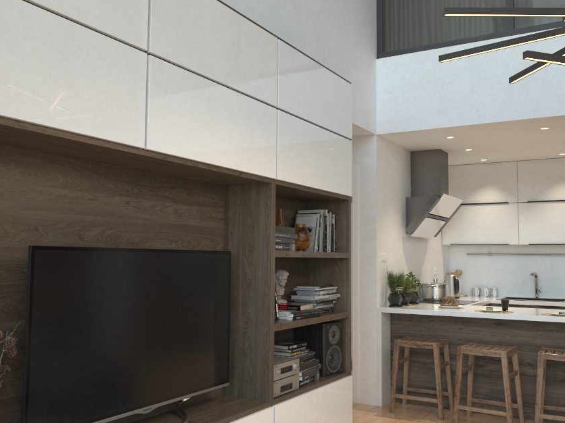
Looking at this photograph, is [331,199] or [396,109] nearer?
[331,199]

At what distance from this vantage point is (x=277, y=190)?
140 inches

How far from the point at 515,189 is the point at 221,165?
493cm

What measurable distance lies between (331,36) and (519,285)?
3.97 m

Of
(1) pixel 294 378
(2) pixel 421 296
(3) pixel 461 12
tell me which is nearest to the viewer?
(3) pixel 461 12

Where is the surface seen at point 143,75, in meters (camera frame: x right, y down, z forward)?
(-0.55, -0.54, 2.35)

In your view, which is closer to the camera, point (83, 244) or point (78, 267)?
point (78, 267)

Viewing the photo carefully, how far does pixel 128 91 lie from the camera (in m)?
2.28

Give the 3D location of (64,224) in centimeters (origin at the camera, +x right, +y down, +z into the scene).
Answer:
(-88, 5, 241)

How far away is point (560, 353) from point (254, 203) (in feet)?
8.95

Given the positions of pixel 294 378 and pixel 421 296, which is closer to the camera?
pixel 294 378

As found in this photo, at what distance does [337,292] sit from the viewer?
4059 millimetres

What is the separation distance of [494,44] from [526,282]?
5.10 meters

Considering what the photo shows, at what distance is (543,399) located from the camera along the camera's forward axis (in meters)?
4.66

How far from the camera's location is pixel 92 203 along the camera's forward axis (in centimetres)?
254

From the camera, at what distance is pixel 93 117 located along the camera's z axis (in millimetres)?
2127

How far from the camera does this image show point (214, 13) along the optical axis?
2778 mm

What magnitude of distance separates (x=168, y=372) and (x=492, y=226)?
5.10 metres

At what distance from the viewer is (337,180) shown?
152 inches

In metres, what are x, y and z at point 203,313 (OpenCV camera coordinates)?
(-0.39, 0.50, 2.94)

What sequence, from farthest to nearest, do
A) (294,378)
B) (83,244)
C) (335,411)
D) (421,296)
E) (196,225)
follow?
(421,296) > (335,411) > (294,378) > (196,225) > (83,244)

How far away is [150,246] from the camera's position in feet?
9.30

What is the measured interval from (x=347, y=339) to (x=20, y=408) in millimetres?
2270
